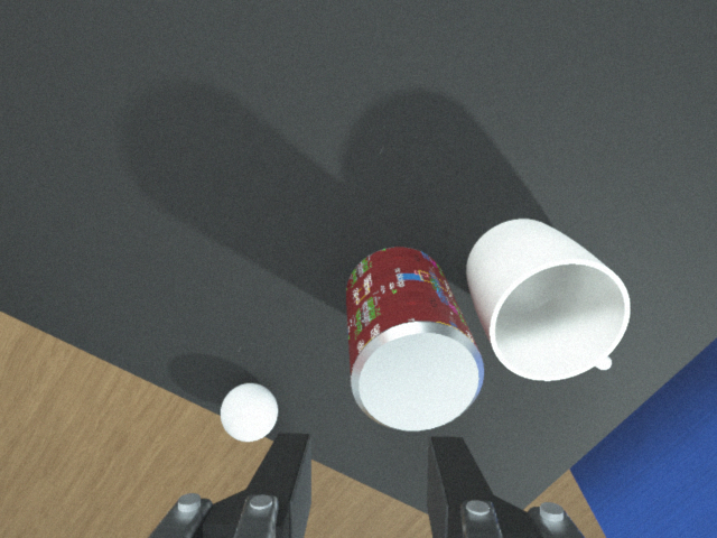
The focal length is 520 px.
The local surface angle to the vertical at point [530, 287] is 90°.
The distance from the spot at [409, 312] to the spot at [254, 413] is 16.3 centimeters.
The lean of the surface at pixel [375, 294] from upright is 0°.
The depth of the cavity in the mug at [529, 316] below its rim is 7.2 centimeters.
